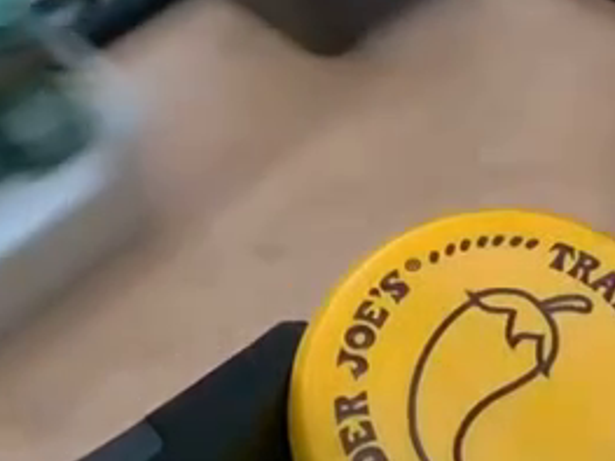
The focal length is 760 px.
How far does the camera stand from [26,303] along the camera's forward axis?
40.6 centimetres

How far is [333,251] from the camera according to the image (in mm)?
422

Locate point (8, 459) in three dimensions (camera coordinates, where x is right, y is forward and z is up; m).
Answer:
(-0.136, 0.368, -0.105)

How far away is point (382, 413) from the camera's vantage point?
0.252ft

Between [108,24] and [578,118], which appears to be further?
[108,24]

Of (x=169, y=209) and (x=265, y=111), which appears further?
(x=265, y=111)

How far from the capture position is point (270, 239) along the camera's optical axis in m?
0.43

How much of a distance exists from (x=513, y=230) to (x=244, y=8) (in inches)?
18.98

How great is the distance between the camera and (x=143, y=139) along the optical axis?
48.2 centimetres

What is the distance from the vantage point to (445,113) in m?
0.48

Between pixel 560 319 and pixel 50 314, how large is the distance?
37.1 cm

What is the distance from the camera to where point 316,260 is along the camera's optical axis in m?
0.42

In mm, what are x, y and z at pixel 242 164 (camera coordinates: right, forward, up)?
(-38, 463, 39)

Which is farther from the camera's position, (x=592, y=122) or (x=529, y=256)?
(x=592, y=122)

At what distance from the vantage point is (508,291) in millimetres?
81

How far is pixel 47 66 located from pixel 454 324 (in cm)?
38.2

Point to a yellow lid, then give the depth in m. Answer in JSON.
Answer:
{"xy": [510, 415], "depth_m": 0.074}
